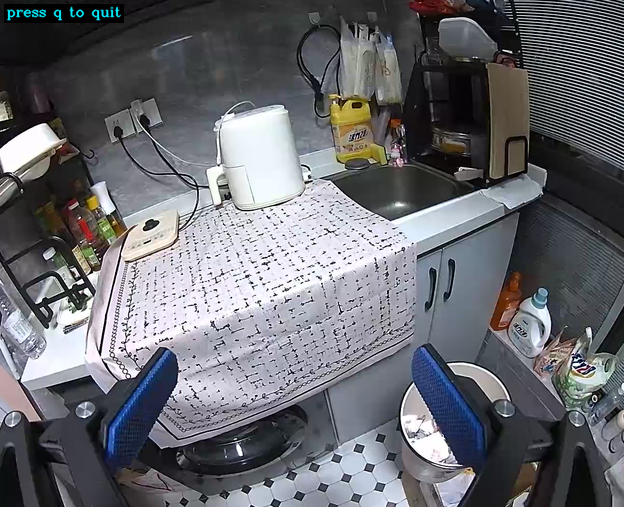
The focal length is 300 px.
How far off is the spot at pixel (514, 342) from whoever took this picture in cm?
About 86.6 cm.
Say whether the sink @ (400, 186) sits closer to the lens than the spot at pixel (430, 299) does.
No.
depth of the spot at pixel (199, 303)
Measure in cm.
About 50.8 cm.
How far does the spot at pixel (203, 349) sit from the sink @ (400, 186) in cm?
About 78.1 cm.
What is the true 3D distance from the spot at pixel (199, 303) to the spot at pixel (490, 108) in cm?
About 77.1 cm.
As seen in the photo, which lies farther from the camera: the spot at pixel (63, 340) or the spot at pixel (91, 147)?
The spot at pixel (91, 147).
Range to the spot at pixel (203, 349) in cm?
About 48.6 cm.
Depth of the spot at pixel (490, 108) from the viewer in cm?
About 55.3 cm.
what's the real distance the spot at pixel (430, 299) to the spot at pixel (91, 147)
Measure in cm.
About 107.0 cm.
